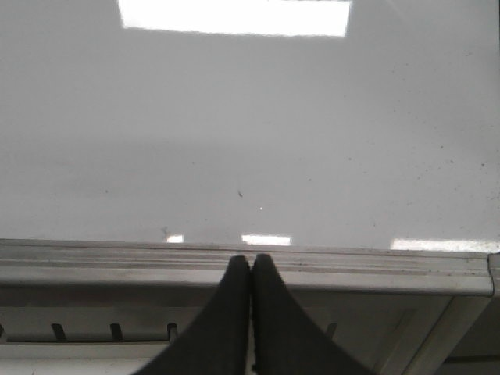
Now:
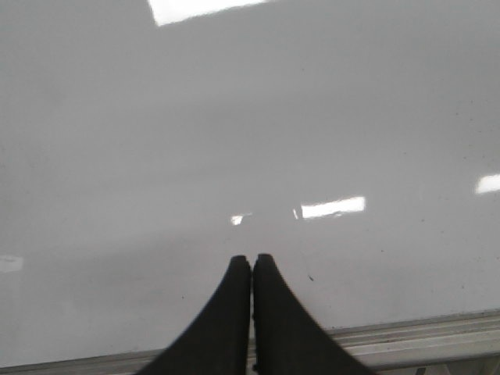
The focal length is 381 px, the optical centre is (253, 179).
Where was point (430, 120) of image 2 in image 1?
[371, 72]
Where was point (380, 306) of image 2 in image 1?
[299, 232]
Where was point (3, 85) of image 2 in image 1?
out of view
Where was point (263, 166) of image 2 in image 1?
[213, 79]
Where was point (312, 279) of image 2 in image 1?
[239, 194]
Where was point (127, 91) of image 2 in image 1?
out of view
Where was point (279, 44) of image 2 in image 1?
out of view
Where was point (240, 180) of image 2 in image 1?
[187, 87]
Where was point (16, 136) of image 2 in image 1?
out of view
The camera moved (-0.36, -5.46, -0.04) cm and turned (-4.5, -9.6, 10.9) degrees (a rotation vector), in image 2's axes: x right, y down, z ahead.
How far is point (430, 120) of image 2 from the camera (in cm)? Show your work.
Same point in image 1: (371, 72)
Lens distortion: small
Corrected for the turn = (371, 72) rotated by (4.5, 9.6, -10.9) degrees = (421, 2)
Parallax in y = 2 − 120 = -118 px
Pixels from centre = 2 − 179 = -177 px
Depth = (focal length × move down − pixels from centre × move ahead) ÷ parallax = (381 × (-5.46) − (-177) × (-0.04)) ÷ (-118) = (-2080.26 − 7.08) ÷ (-118) = -2087.34 ÷ (-118) = 17.7 cm
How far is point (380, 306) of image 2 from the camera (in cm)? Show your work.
Same point in image 1: (299, 232)
Lens distortion: small
Corrected for the turn = (299, 232) rotated by (4.5, 9.6, -10.9) degrees = (372, 187)
Parallax in y = 187 − 306 = -119 px
Pixels from centre = 187 − 179 = 8 px
Depth = (focal length × move down − pixels from centre × move ahead) ÷ parallax = (381 × (-5.46) − 8 × (-0.04)) ÷ (-119) = (-2080.26 − (-0.32)) ÷ (-119) = -2079.94 ÷ (-119) = 17.5 cm
